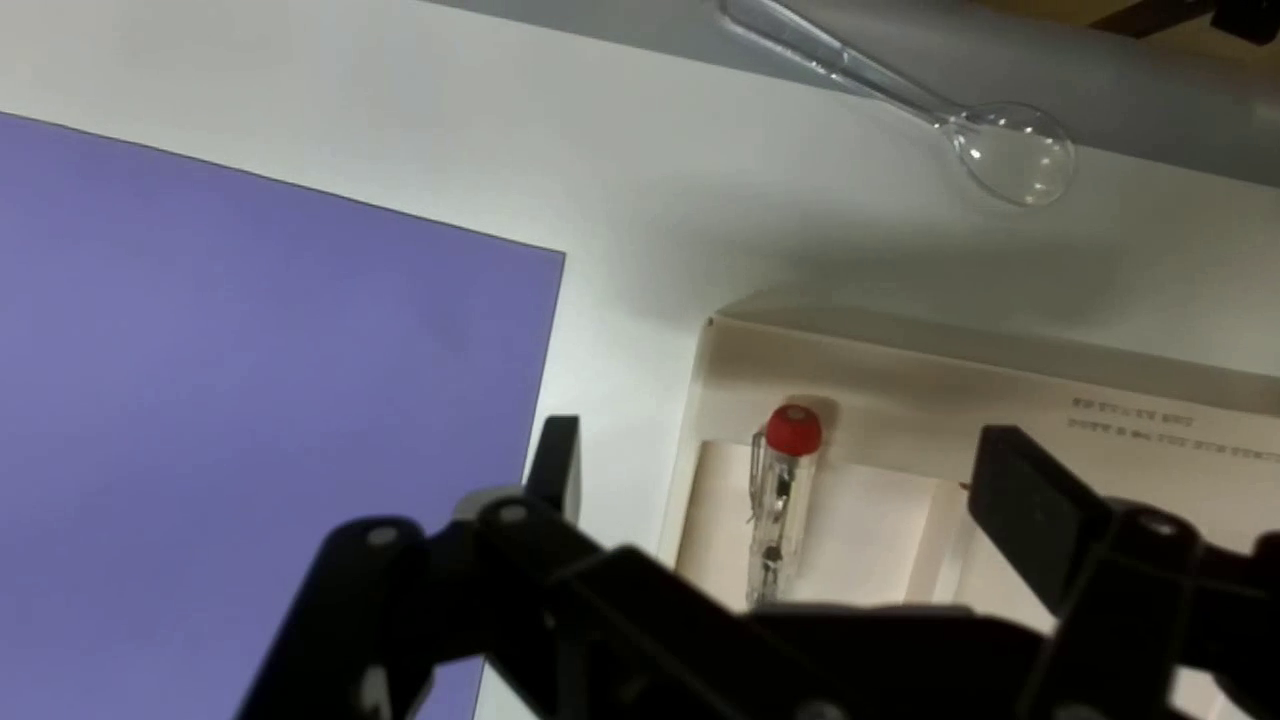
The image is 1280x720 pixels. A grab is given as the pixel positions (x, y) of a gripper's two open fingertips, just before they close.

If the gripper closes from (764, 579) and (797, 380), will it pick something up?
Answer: No

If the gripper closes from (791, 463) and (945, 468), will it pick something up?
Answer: No

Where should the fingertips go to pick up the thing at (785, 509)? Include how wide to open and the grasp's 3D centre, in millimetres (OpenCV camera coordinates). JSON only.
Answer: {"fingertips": [[715, 468], [849, 476]], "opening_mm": 38, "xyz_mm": [40, 31, 212]}

